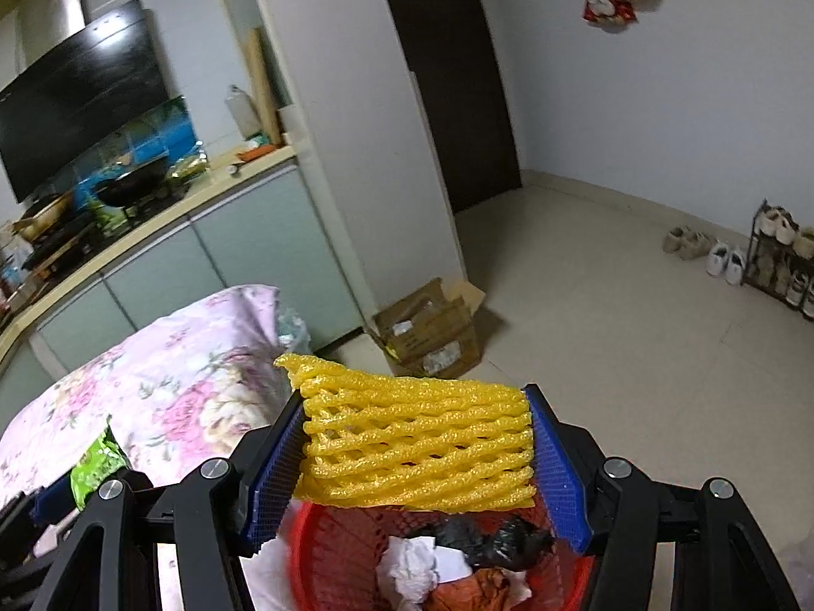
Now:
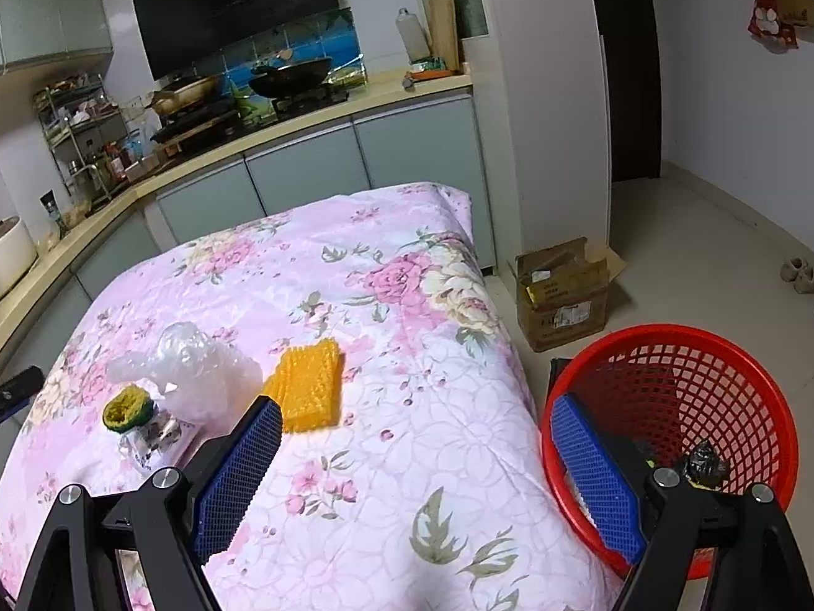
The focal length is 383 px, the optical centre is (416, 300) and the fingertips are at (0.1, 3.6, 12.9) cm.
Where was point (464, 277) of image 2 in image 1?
[236, 402]
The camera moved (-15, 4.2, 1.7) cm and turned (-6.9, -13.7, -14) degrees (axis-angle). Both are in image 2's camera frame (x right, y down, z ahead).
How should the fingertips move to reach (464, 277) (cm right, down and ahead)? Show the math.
Match in image 1: (236, 402)
Lens distortion: too large to triangulate
Depth by eye: about 36.1 cm
Right of the camera = (x - centre x) * depth / focal length = (464 - 416) * 36.1 / 383 = 4.5 cm
Down from the camera = (y - centre y) * depth / focal length = (277 - 300) * 36.1 / 383 = -2.2 cm
From the fingertips = (right, down, depth) - fingertips = (4.5, -2.2, 36.1) - (0.1, 3.6, 12.9) = (4.4, -5.8, 23.2) cm
Between the fingers? no
